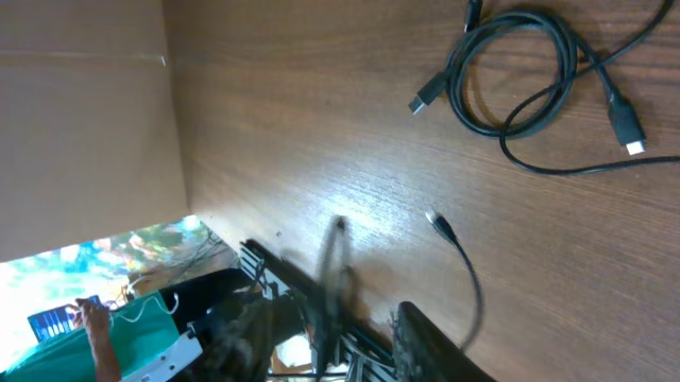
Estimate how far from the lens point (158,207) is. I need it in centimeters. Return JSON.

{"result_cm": 88.7}

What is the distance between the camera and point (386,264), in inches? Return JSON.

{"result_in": 15.6}

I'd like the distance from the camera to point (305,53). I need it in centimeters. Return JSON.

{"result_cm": 42.4}

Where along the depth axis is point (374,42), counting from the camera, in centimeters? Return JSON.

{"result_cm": 34.0}

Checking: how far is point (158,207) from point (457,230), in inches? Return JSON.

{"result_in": 31.8}

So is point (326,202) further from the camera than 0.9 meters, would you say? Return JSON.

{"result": false}

